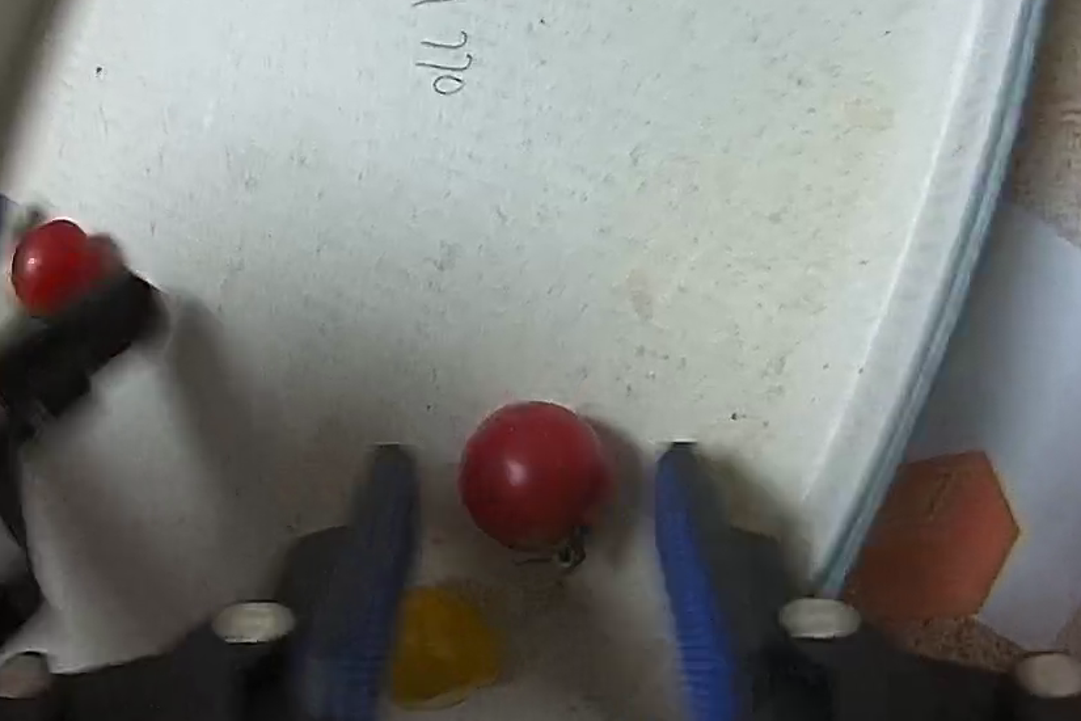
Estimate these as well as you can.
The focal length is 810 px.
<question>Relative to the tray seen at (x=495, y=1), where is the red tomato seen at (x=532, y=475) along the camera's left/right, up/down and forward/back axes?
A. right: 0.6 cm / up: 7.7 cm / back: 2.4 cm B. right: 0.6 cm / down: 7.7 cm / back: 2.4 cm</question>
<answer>B</answer>
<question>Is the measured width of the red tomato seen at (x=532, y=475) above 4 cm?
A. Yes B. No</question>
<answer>B</answer>
